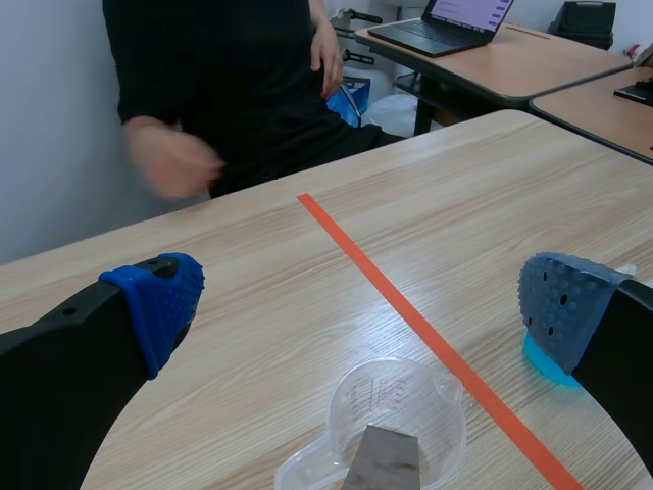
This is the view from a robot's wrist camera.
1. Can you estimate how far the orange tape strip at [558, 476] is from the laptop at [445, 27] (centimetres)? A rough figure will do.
134
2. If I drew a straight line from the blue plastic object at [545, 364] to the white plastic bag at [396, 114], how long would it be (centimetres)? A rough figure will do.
210
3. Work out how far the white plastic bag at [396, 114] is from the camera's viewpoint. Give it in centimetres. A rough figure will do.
227
